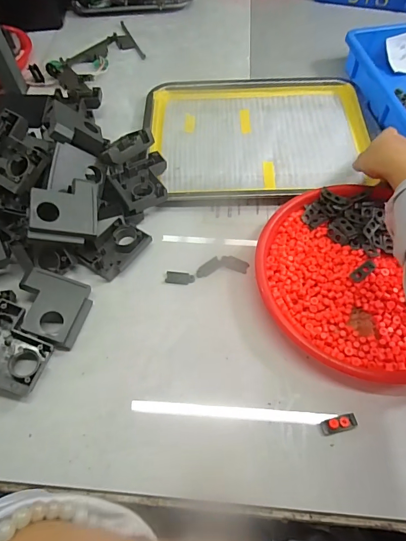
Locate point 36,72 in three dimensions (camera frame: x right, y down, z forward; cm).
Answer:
(-30.1, -35.8, 67.2)

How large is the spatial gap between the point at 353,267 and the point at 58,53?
2.215 feet

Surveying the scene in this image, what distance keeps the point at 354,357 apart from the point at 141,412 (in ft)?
0.76

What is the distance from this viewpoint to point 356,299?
1.414ft

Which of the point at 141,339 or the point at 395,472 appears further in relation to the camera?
the point at 141,339

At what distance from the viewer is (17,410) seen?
1.266ft

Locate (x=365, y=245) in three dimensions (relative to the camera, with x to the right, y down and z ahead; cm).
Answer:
(19.9, -3.1, 45.7)

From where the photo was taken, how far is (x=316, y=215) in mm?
478

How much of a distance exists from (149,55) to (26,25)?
0.27 meters

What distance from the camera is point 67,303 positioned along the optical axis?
420 millimetres

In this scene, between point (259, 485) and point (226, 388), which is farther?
point (226, 388)

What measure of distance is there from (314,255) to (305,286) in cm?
4.3

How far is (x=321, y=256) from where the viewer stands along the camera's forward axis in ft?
1.47

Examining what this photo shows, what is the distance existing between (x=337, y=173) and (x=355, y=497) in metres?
0.40

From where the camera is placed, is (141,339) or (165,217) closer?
(141,339)

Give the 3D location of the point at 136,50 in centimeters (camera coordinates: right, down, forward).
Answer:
(-12.9, -42.8, 72.1)

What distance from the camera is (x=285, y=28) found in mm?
768

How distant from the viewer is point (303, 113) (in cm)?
61.4

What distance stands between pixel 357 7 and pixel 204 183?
0.59m

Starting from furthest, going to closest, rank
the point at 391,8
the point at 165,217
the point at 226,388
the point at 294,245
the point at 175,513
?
the point at 391,8, the point at 165,217, the point at 294,245, the point at 226,388, the point at 175,513

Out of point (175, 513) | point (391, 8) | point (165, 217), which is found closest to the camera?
point (175, 513)

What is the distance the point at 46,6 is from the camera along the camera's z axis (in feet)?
2.42

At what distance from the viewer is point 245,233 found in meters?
0.49
